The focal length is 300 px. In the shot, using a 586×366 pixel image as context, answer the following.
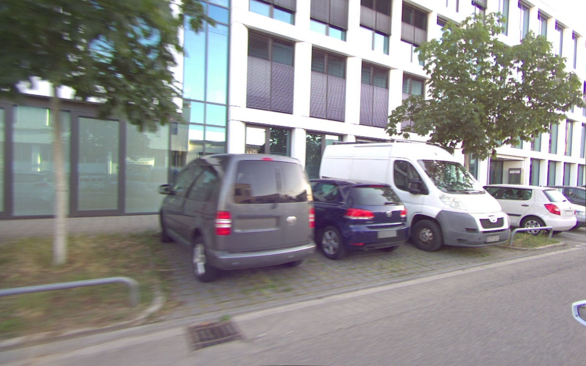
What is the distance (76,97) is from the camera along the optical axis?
16.2 feet

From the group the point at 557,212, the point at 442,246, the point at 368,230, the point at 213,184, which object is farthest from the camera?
the point at 557,212

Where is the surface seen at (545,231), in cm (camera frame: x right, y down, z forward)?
(680, 122, 817)

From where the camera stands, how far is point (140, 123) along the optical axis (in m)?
4.74

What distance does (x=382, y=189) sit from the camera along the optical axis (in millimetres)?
5794

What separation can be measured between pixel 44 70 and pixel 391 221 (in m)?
5.34

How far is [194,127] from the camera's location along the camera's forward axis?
10.6 metres

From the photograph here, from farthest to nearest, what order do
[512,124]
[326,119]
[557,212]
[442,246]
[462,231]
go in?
[326,119] > [557,212] > [512,124] > [442,246] > [462,231]

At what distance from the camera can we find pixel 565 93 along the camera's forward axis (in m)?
7.11

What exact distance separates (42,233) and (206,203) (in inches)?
191

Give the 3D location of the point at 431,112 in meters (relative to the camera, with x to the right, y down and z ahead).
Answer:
(3.73, -1.91, 8.22)

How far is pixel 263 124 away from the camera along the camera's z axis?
1191cm

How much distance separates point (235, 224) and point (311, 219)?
1332 mm

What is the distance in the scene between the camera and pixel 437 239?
256 inches

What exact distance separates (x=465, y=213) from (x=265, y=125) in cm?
798

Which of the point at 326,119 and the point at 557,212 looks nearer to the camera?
the point at 557,212

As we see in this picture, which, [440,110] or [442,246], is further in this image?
[440,110]

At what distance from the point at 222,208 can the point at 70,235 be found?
3.91m

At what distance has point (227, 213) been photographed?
3.87 m

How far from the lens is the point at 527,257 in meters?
6.21

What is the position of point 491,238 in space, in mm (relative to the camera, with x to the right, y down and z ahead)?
(4162, 1092, 6378)

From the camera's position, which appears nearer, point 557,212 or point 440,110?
point 440,110

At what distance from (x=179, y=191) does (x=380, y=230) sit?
3988 mm
